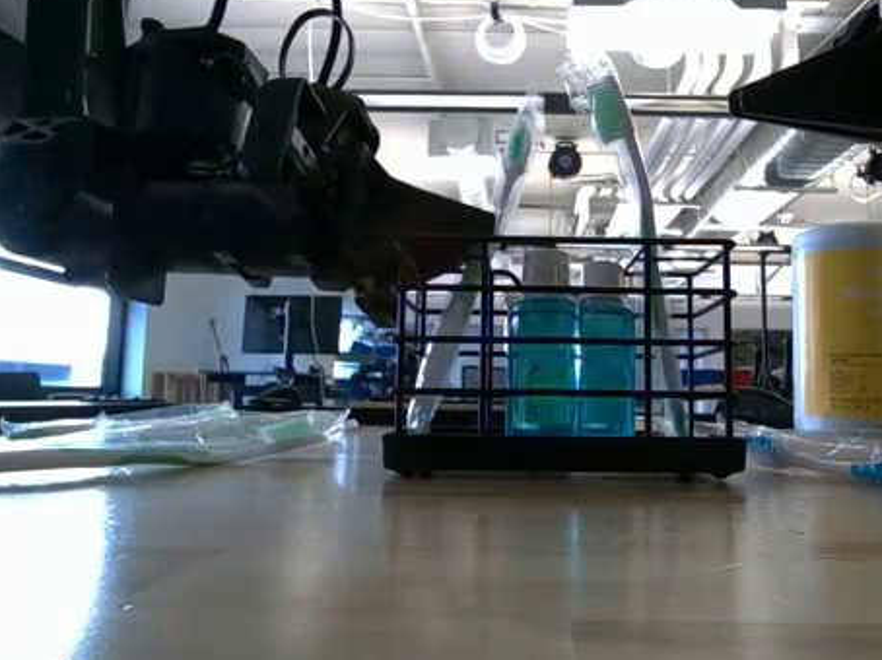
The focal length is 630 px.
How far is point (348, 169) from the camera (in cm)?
31.0
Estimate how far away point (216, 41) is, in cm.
35.3
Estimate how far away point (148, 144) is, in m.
0.35
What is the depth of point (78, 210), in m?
0.34
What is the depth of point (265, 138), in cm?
26.2
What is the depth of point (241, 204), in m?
0.33
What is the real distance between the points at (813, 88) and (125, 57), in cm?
36.7
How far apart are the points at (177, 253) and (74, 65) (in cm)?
12.6
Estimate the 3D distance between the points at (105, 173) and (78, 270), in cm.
5.9
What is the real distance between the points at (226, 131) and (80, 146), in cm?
7.1
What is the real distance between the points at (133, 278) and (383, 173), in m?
0.16
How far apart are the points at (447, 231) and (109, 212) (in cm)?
20.1
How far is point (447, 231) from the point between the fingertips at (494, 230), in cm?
3.0
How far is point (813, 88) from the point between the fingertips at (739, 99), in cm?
3.1
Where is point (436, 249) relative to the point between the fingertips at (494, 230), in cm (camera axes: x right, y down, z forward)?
-3.3, 0.9, 1.4
